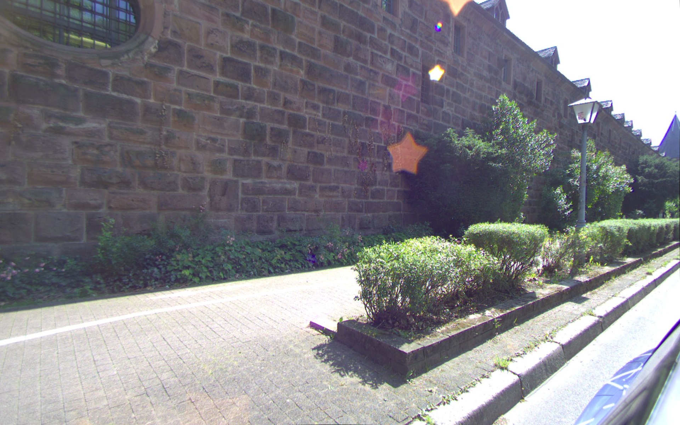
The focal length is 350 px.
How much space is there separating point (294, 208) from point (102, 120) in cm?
415

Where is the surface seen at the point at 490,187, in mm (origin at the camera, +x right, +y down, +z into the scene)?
(5130, -650, 11648)

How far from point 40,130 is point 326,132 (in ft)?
18.8

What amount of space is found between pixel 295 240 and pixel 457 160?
629 centimetres

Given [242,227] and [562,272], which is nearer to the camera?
[562,272]

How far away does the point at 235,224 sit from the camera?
756 cm

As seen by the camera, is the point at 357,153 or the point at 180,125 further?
the point at 357,153

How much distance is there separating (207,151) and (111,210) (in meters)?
2.00

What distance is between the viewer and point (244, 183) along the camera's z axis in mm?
7645

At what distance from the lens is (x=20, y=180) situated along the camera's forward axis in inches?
207

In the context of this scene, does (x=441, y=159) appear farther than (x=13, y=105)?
Yes

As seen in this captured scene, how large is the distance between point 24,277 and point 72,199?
138 centimetres

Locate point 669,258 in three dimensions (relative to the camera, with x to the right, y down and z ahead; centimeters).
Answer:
(909, 132, 958)

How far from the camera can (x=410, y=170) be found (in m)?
11.2

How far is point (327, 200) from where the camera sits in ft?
30.2

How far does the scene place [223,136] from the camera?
731 centimetres

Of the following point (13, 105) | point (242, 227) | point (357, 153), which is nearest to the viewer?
point (13, 105)

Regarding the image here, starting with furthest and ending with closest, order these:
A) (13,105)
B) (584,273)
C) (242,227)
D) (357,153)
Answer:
(357,153) → (242,227) → (584,273) → (13,105)

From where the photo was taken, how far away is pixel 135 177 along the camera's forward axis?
6.27 metres

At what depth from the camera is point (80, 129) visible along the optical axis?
570cm

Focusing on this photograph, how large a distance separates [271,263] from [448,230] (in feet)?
27.7

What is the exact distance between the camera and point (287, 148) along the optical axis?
27.3ft

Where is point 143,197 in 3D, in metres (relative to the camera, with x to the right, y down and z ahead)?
(-3.47, -0.19, 6.35)
